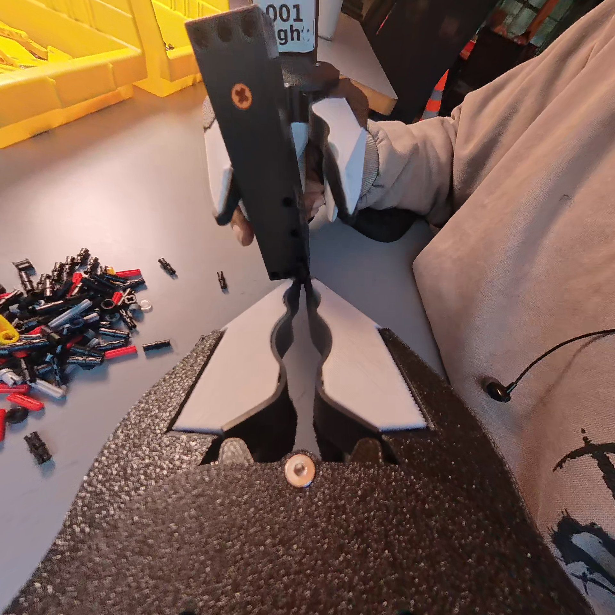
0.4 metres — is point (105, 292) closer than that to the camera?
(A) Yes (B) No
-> (A)
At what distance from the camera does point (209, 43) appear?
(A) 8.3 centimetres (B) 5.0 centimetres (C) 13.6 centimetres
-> (A)
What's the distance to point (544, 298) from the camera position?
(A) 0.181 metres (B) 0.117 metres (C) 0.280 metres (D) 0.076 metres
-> (A)
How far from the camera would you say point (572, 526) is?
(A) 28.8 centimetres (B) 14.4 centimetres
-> (B)
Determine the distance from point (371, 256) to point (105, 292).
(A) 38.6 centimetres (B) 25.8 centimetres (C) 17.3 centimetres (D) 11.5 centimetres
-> (B)
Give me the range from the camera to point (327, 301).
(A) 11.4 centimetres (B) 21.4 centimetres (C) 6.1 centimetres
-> (A)
